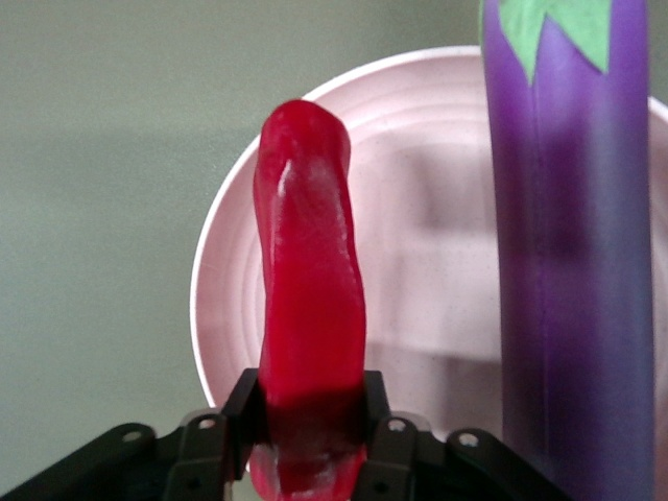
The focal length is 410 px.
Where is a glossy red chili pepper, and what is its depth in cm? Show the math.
Location: (311, 362)
Edges: (266, 300), (363, 300)
Apparent span = 363 - 266 = 97 px
Physical span ≈ 3.0 cm
Distance from the camera = focal length · physical span / apparent span = 410 · 3.0 / 97 = 12.7 cm
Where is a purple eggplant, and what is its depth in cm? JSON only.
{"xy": [569, 127], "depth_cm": 9.3}
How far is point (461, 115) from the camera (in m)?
0.144
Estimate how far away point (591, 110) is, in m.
0.090
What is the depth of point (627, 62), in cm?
8.8
